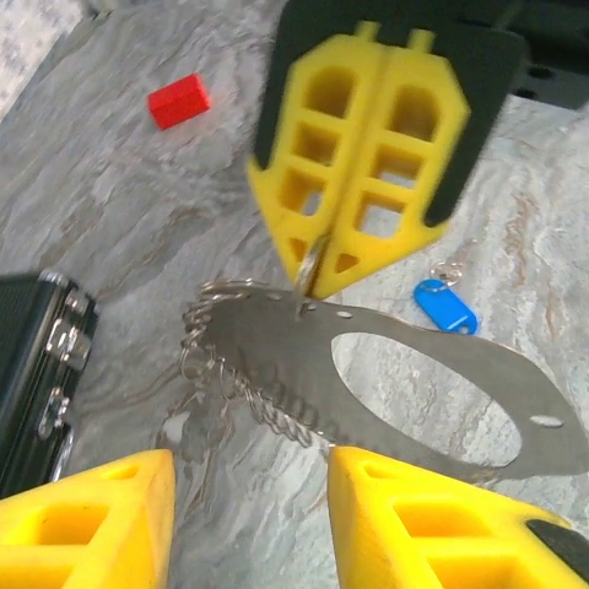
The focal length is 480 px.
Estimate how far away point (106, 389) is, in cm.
37.5
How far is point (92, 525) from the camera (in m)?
0.073
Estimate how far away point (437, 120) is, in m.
0.103
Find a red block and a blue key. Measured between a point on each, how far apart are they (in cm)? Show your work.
Red block: pixel (179, 101), depth: about 50.3 cm
Blue key: pixel (438, 301), depth: about 31.3 cm
Offset across the image: about 28.3 cm
Depth offset = 50.3 - 31.3 = 19.0 cm
Straight-line distance = sqrt(offset across the image^2 + depth offset^2) = sqrt(28.3^2 + 19.0^2) = 34.1 cm
